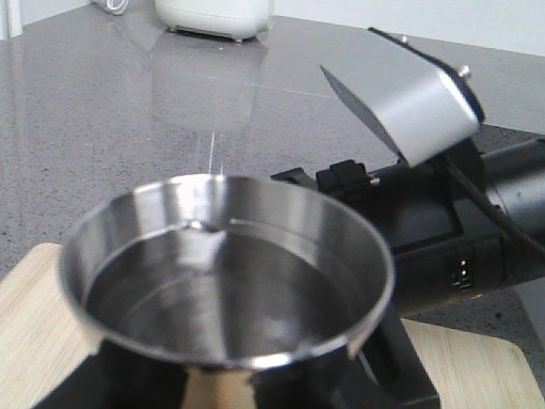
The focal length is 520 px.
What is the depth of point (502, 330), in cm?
32.2
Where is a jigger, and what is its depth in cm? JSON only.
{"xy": [225, 295], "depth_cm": 10.1}
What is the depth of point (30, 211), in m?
0.376
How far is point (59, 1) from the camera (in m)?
0.949
